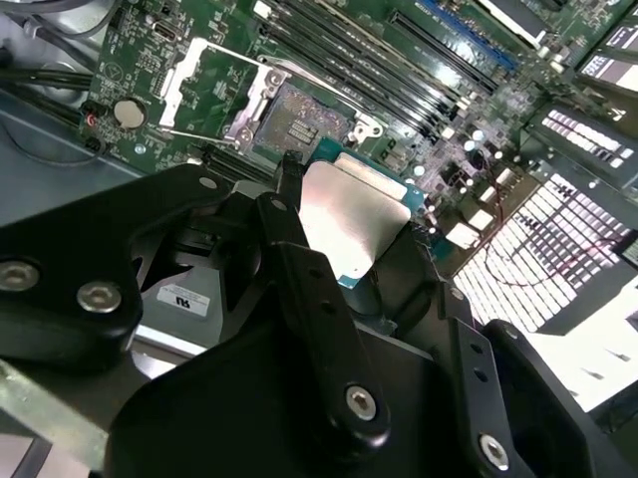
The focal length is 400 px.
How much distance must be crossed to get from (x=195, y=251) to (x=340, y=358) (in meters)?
0.052

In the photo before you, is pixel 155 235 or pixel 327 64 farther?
pixel 327 64

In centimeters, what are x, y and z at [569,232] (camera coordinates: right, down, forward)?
(15.9, -0.3, 24.7)

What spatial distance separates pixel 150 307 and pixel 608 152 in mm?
272

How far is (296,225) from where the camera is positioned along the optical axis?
0.340ft

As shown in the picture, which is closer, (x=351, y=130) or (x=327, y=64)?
(x=327, y=64)

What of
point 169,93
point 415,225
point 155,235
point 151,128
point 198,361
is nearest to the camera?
point 198,361

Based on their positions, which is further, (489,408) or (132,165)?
(132,165)

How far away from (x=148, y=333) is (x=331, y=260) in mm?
105

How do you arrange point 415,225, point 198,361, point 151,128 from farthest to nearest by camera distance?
point 151,128 > point 415,225 > point 198,361

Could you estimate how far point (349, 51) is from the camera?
0.867 ft

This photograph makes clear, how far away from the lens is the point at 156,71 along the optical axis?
26.9 cm

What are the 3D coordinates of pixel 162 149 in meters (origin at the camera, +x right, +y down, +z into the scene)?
(-0.117, -0.066, 0.298)

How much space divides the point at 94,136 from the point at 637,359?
2.087ft

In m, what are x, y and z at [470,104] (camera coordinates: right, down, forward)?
(0.108, -0.095, 0.279)

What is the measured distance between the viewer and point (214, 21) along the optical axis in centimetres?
25.3

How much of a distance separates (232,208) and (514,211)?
0.255m

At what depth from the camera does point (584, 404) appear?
53.1cm

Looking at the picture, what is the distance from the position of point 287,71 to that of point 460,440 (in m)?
0.254

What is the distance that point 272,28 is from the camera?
25.4 centimetres

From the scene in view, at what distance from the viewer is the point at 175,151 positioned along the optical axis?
299mm

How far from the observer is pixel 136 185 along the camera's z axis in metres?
0.091

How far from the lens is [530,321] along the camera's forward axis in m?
0.244
